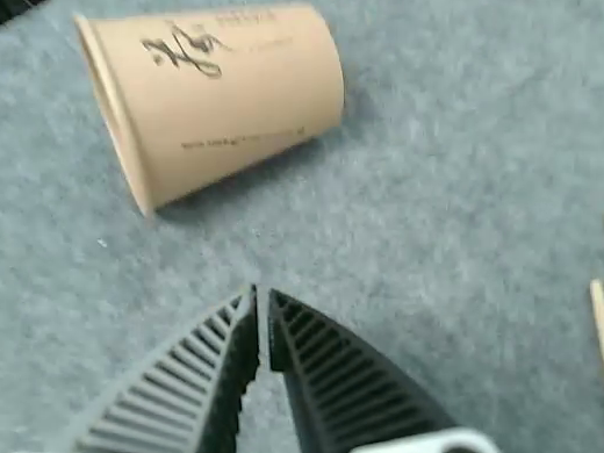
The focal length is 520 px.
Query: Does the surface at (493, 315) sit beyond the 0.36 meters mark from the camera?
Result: no
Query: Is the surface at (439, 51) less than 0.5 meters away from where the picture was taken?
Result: yes
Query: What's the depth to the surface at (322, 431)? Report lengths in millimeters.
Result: It's 85 millimeters away.
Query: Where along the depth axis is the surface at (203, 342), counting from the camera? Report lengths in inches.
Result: Roughly 4.3 inches from the viewpoint.
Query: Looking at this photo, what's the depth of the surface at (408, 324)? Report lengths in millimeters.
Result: About 201 millimeters from the camera.
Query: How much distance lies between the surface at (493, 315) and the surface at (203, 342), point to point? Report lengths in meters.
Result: Roughly 0.132 meters in a straight line.
